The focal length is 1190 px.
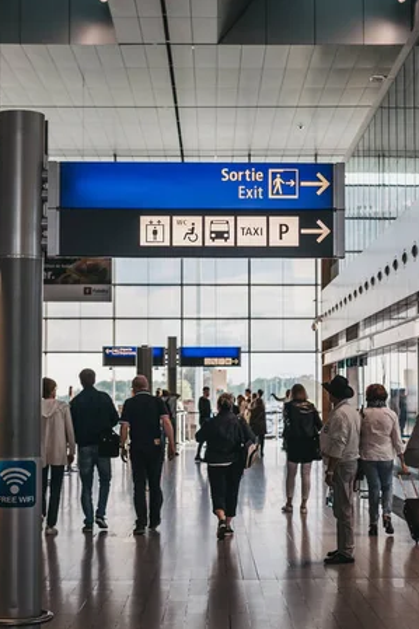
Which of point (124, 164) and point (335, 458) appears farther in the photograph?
point (335, 458)

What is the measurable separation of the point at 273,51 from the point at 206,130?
722cm

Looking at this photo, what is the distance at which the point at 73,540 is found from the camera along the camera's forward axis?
12.7m

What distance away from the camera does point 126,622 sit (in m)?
8.05

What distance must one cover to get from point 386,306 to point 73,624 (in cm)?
1750

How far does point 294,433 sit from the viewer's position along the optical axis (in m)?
15.1

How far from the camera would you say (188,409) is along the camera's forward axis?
4444 cm

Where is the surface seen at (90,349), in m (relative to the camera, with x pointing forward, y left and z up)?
(43.77, 4.38, -1.29)

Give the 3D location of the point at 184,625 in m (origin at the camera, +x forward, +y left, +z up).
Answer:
(7.96, 0.17, -2.07)

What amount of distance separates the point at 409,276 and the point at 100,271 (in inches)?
366

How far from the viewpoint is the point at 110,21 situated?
66.1 feet

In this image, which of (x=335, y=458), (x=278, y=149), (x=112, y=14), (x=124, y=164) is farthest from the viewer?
(x=278, y=149)

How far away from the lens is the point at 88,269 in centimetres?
2809

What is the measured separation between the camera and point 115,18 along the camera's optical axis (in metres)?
19.3

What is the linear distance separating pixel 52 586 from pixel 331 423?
3.36m

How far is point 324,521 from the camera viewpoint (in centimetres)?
1466

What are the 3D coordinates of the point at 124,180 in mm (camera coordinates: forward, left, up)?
(7671, 552, 868)

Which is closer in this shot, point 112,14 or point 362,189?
point 112,14

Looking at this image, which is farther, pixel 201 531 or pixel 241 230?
pixel 201 531

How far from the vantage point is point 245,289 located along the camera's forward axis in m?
44.2

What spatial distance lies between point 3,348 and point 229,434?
6.29m

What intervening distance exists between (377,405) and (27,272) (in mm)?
7000

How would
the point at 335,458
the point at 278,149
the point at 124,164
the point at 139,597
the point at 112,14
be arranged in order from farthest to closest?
the point at 278,149 > the point at 112,14 > the point at 335,458 > the point at 139,597 > the point at 124,164
